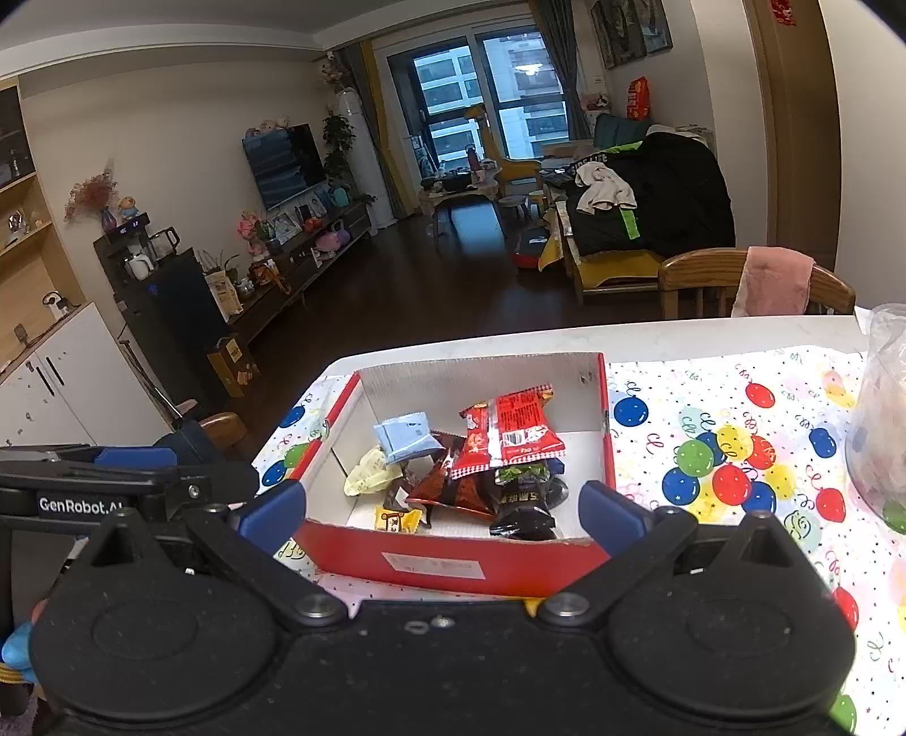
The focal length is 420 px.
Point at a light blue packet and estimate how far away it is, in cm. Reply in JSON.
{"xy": [405, 443], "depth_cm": 42.0}
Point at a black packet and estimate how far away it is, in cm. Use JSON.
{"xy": [524, 505], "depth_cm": 35.2}
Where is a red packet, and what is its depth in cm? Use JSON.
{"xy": [510, 428], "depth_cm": 37.8}
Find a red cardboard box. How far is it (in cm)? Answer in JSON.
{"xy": [448, 560], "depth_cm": 29.7}
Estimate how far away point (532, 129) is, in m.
4.11
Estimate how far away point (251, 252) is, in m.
2.98
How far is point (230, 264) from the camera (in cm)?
276.3
